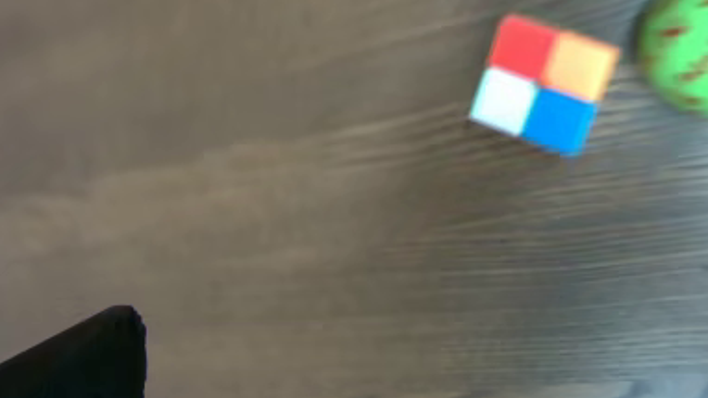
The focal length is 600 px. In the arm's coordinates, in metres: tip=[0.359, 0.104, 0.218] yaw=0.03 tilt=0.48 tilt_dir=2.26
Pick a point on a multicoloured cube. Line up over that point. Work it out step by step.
Multicoloured cube: pixel (549, 65)
Spot straight below the gripper: (574, 155)
Gap right in the picture ≈ -0.007 m
Gap up in the picture ≈ 0.045 m
Picture right, in the arm's axes = (cos(yaw), sin(yaw)) = (cos(0.03), sin(0.03)) = (1.000, 0.030)
Picture up, in the arm's axes = (-sin(yaw), cos(yaw)) = (-0.030, 1.000)
Move = gap right · picture right + gap up · picture up = -0.007 · (1.000, 0.030) + 0.045 · (-0.030, 1.000) = (-0.008, 0.045) m
Goal = tip + move = (0.359, 0.104) + (-0.008, 0.045) = (0.351, 0.149) m
Distance to move = √((-0.008)² + 0.045²) = 0.046 m
Lined up to begin with (within 0.02 m)? 0.046 ≥ 0.02, so no
